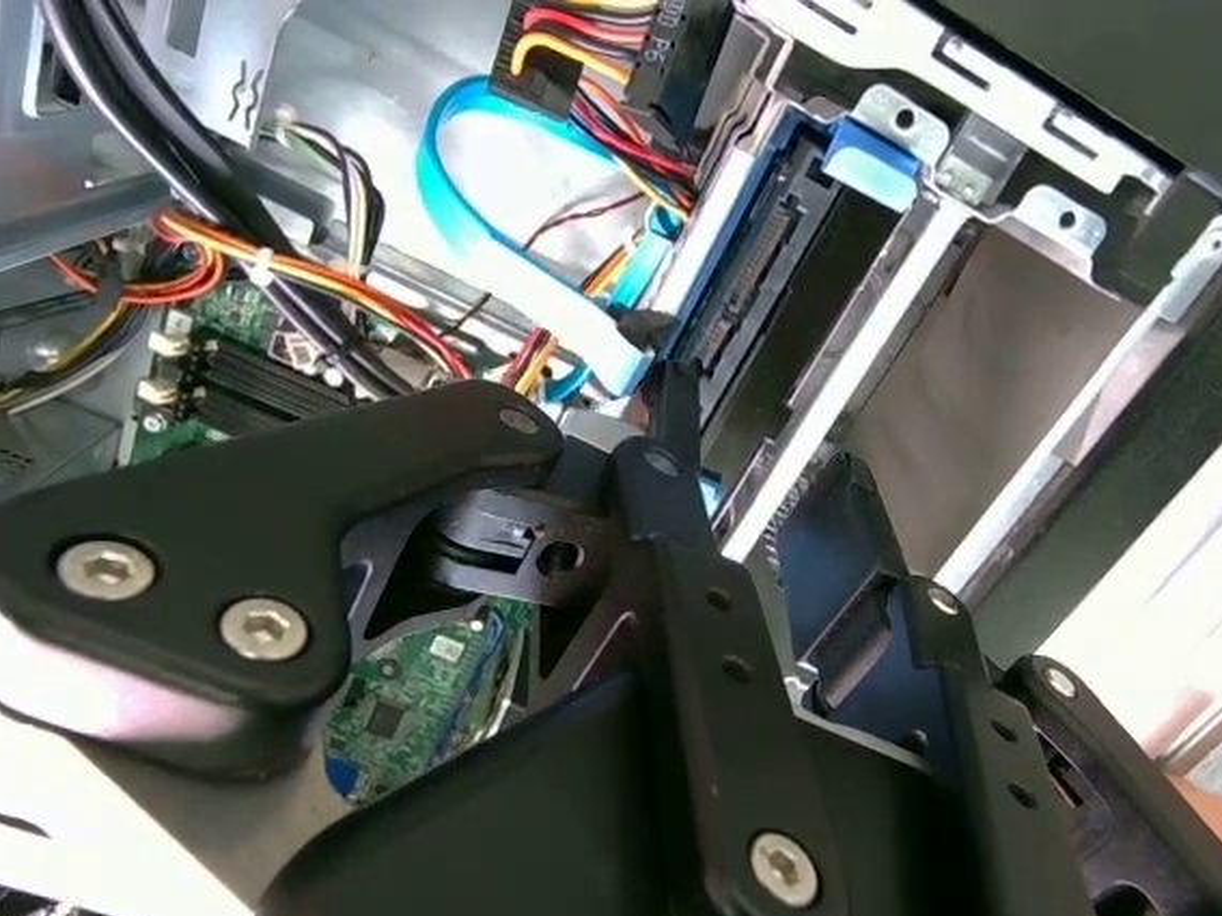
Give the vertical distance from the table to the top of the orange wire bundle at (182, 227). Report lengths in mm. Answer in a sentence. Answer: The top of the orange wire bundle at (182, 227) is 103 mm above the table.
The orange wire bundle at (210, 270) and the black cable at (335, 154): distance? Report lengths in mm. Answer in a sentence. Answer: A string stretched from the orange wire bundle at (210, 270) to the black cable at (335, 154) would measure 59 mm.
